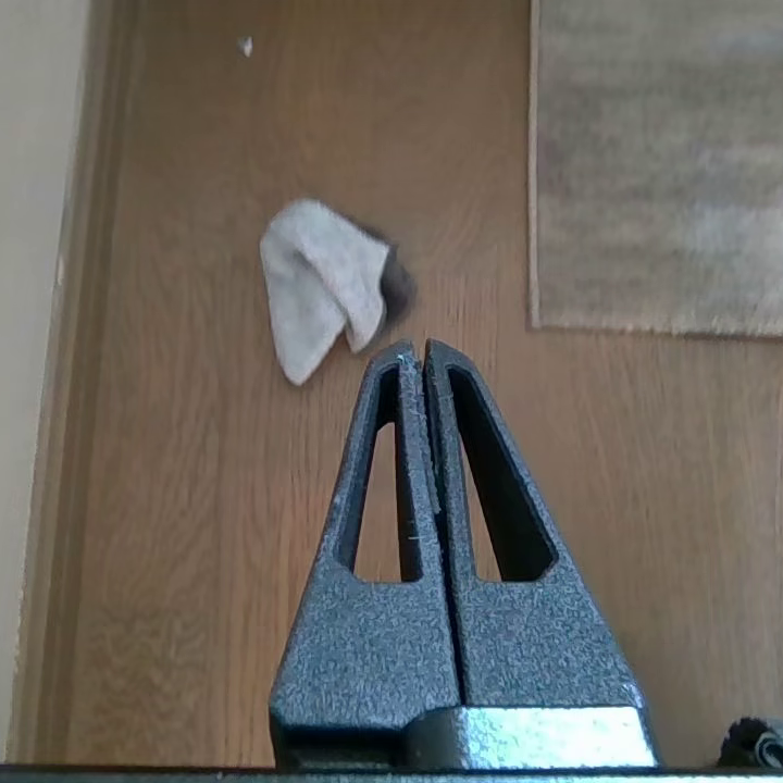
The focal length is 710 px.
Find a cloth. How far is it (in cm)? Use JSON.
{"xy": [321, 257], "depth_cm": 60.1}
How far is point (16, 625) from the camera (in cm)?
55.5
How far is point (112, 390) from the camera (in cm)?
65.3
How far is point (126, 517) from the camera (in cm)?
63.9
